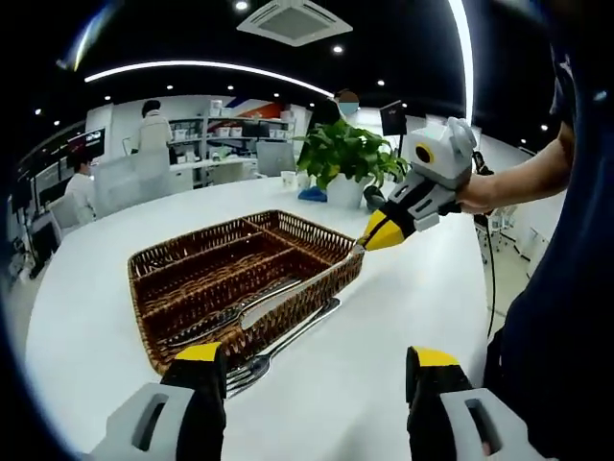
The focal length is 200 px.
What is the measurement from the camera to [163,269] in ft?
0.75

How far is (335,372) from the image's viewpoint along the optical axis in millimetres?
186

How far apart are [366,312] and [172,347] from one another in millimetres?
261

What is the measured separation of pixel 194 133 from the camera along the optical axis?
3257 millimetres

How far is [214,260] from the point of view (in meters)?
0.30

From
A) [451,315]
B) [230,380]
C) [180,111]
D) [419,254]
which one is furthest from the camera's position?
[180,111]

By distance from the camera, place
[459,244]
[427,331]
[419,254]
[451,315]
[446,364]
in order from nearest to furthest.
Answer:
[446,364]
[427,331]
[451,315]
[419,254]
[459,244]

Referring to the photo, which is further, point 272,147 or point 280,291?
point 272,147

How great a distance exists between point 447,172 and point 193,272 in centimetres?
37.3

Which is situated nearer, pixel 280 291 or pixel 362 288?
pixel 280 291

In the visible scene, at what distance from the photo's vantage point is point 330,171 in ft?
2.02

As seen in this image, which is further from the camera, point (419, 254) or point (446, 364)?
point (419, 254)

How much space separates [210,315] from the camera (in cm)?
22.5

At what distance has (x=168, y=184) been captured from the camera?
0.77 metres

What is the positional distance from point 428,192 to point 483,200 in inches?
3.12

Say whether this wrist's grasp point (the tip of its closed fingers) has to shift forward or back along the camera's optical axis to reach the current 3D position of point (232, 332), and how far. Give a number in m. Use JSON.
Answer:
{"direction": "forward", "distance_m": 0.036}

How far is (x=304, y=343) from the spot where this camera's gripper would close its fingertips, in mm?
112

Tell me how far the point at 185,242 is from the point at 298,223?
239 mm

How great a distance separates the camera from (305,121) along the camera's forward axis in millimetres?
4941

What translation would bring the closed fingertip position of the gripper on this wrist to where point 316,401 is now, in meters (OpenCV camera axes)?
(0.000, 0.096, 0.029)

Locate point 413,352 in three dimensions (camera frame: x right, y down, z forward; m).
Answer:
(0.051, 0.056, 0.090)

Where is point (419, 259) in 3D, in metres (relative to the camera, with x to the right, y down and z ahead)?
(0.234, 0.026, 0.426)

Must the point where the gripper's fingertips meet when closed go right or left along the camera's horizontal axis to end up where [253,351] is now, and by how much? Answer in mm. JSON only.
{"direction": "left", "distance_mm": 67}

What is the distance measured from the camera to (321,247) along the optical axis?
0.41 m

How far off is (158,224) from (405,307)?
0.66m

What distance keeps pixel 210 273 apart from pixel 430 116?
16.812ft

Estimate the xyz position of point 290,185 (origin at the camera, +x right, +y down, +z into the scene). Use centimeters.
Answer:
(-12.8, -28.5, 88.4)
